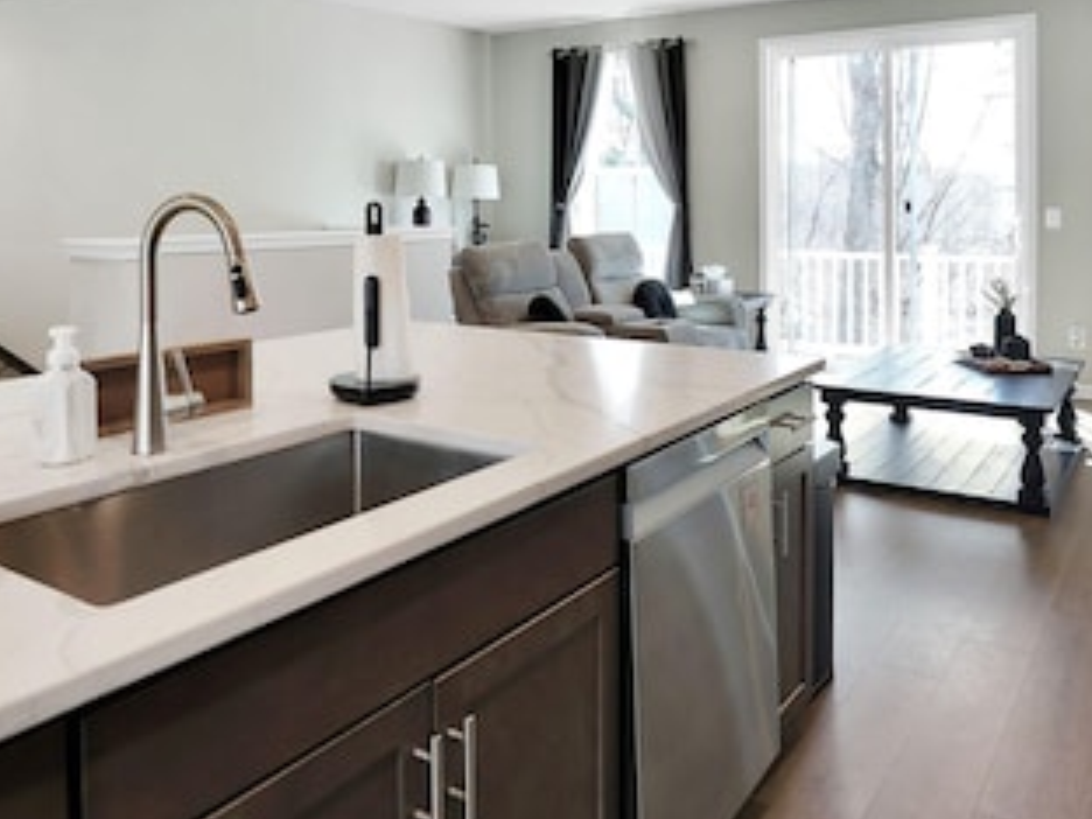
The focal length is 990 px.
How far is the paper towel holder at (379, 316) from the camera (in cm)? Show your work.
Edge pixels: (384, 208), (346, 404)
Physical size ≈ 37.8 cm
Apparent size = √((384 − 346)² + (404 − 208)²) = 200 px
Distance from the camera = focal length × physical size / apparent size = 990 × 37.8 / 200 = 187.1 cm
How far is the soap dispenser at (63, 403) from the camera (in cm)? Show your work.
Edge pixels: (67, 324), (66, 465)
Physical size ≈ 20.4 cm
Apparent size = √((67 − 66)² + (465 − 324)²) = 141 px
Distance from the camera = focal length × physical size / apparent size = 990 × 20.4 / 141 = 143.2 cm
